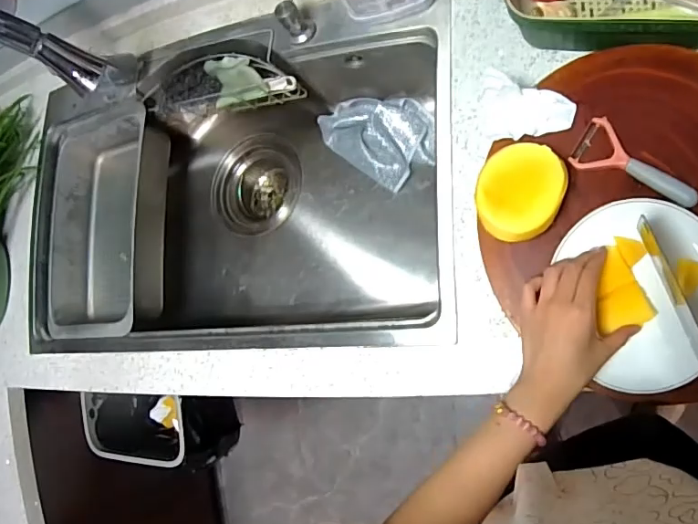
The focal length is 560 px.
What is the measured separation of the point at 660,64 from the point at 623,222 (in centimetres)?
19.3

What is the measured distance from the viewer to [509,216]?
521 mm

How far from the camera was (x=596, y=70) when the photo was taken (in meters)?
0.556

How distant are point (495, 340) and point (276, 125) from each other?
56.1cm

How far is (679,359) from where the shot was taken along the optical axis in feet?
1.567

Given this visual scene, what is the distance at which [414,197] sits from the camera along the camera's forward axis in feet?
2.862

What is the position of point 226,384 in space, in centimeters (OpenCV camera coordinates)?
(-16.8, 15.5, 72.3)

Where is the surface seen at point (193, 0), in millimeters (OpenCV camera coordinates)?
(-271, -405, 800)

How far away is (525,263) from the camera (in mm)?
564

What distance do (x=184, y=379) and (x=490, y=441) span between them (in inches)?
18.28

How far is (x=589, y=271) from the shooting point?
489 millimetres

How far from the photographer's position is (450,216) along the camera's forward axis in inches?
25.40

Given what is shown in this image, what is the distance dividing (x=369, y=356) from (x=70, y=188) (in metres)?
0.665

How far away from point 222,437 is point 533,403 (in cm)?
62.2

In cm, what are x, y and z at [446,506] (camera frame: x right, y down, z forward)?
(7.0, 19.3, 41.1)

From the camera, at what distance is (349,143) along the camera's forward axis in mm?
891

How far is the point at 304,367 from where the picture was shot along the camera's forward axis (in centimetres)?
68.5

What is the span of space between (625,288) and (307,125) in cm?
60.6
